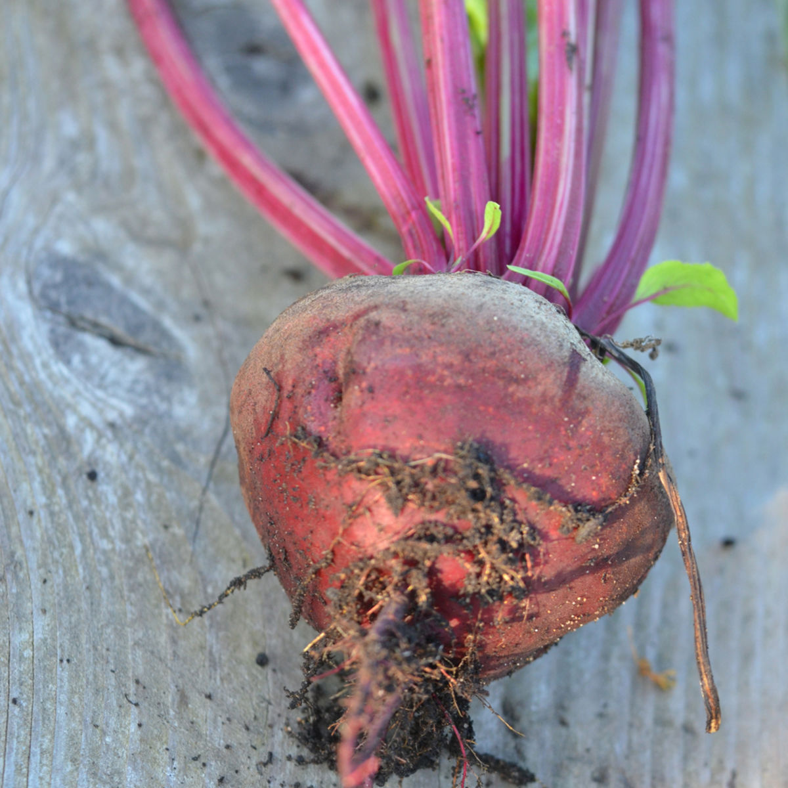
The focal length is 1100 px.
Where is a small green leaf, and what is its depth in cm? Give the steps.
Location: (688, 287)
Edge pixels: (641, 278), (735, 295)
Size in pixels = sqrt((735 - 641)**2 + (295 - 278)**2) = 96 px
Physical size ~ 2.0 cm
Distance from the camera = focal length * physical size / size in pixels = 1100 * 2.0 / 96 = 22.9 cm
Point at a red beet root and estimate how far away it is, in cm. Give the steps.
Location: (440, 486)
Edge pixels: (385, 277), (495, 675)
Size in pixels = sqrt((495 - 385)**2 + (675 - 277)**2) = 413 px
Physical size ~ 7.4 cm
Distance from the camera = focal length * physical size / size in pixels = 1100 * 7.4 / 413 = 19.7 cm
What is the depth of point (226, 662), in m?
0.228
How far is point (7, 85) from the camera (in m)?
0.298
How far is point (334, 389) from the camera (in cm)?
20.0
